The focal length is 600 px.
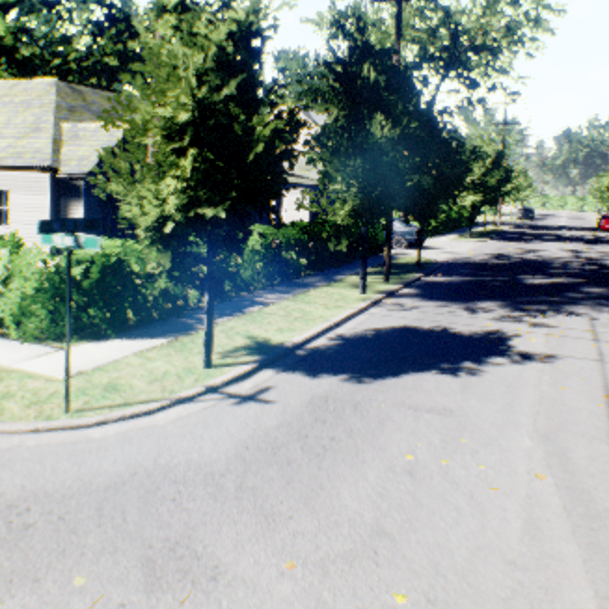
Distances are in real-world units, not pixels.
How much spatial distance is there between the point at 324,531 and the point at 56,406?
425cm

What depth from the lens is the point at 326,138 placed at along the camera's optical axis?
629 inches

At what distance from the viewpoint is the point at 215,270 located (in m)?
9.17

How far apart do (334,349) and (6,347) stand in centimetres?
587

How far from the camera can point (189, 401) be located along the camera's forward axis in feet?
28.5

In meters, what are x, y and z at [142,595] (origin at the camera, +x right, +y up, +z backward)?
(-1.20, -2.11, -4.81)

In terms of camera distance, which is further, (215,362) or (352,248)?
(352,248)

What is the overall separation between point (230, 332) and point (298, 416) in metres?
4.27

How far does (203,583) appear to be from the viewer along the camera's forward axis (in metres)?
4.95

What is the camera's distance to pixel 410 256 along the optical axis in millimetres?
27221

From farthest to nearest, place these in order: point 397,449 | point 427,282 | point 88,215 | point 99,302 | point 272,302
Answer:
point 88,215 > point 427,282 > point 272,302 > point 99,302 > point 397,449

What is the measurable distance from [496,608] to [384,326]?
9122 mm

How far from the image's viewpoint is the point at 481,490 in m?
6.51

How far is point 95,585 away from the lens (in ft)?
16.1

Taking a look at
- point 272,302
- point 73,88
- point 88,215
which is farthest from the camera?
point 73,88

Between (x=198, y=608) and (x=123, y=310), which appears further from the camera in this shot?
(x=123, y=310)

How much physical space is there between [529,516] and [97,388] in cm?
590

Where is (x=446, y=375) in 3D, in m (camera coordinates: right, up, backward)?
(2.41, -1.14, -10.34)

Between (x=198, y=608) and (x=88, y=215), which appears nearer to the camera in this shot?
(x=198, y=608)

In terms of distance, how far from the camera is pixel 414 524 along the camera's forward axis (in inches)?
230

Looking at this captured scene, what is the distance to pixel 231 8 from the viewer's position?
9043 millimetres

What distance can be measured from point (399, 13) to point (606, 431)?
46.6ft

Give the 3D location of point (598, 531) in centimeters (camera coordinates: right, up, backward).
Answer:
(273, -206, -582)
